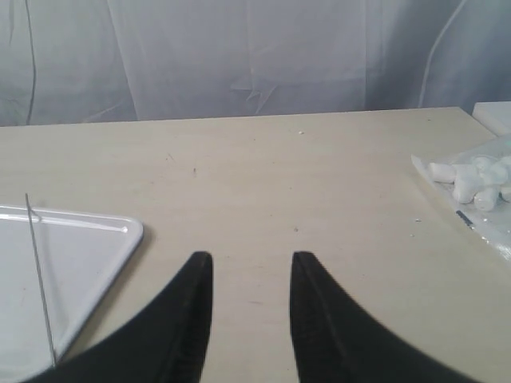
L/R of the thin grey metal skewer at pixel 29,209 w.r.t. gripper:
left
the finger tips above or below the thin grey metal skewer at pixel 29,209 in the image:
below
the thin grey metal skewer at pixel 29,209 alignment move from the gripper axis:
0.26 metres to the left, 0.13 metres down
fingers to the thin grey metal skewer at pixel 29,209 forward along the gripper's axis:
0.32 metres
